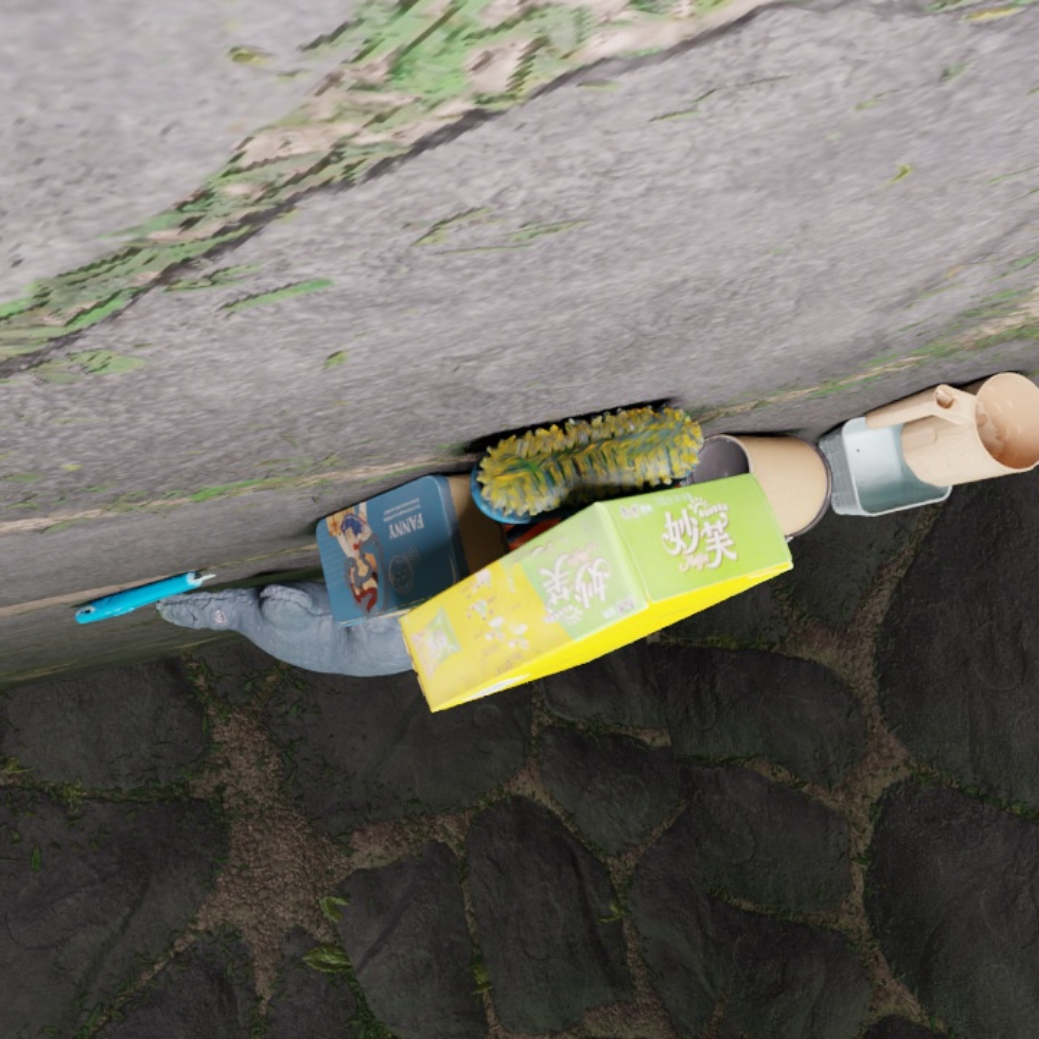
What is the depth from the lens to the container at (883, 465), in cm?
124.9
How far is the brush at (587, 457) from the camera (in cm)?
81.1
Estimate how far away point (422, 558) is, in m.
0.929
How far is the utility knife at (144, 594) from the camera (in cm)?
120.7
